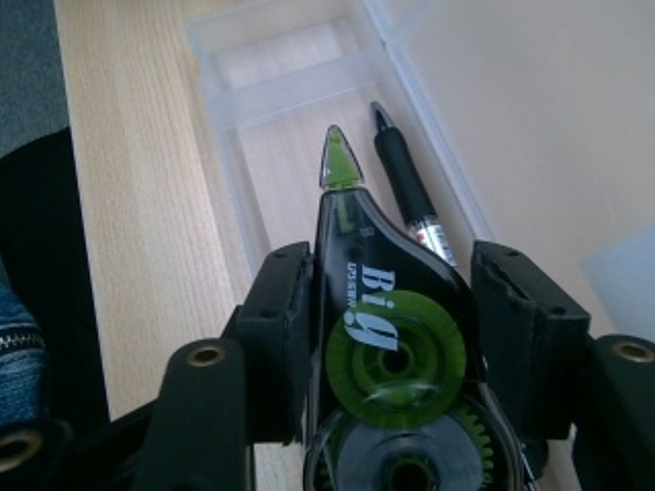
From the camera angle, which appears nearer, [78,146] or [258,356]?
[258,356]

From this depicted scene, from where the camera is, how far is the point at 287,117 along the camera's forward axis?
18.6 centimetres

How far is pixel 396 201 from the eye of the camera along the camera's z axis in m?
0.168

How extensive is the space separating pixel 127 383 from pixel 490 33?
0.201m

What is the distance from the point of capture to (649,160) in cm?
16.3

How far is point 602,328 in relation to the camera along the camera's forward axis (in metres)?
0.145

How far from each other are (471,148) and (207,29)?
5.22 inches

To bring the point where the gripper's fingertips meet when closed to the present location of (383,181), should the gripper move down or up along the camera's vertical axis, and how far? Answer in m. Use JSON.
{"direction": "up", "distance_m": 0.032}

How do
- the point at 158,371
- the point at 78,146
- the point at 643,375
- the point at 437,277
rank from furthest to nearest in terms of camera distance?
1. the point at 78,146
2. the point at 158,371
3. the point at 437,277
4. the point at 643,375

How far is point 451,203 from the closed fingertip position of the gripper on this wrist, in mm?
67

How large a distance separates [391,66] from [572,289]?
116 mm

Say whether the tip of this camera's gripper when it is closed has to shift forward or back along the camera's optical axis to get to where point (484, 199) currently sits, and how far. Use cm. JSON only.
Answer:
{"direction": "forward", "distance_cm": 5.4}

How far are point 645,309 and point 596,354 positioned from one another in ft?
0.350

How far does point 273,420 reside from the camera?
0.074m

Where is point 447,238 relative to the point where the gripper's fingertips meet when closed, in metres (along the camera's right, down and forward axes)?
(0.029, -0.009, 0.050)

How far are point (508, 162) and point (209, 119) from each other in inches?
4.87

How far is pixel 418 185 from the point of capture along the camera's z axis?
161 mm

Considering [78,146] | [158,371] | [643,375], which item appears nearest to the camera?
[643,375]

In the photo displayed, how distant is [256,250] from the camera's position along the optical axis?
6.61 inches

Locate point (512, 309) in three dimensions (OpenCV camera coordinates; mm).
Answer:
(32, 11, 76)

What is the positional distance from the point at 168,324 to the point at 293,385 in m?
0.102

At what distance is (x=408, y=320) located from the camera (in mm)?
87

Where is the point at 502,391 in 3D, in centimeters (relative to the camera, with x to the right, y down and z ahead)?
(3.2, 2.7, 7.9)

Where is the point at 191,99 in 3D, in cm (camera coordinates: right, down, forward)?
(-5.8, -6.3, 19.5)

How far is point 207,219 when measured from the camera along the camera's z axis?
0.175m

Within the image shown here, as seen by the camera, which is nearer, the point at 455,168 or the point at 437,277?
the point at 437,277

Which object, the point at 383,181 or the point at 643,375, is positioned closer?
the point at 643,375
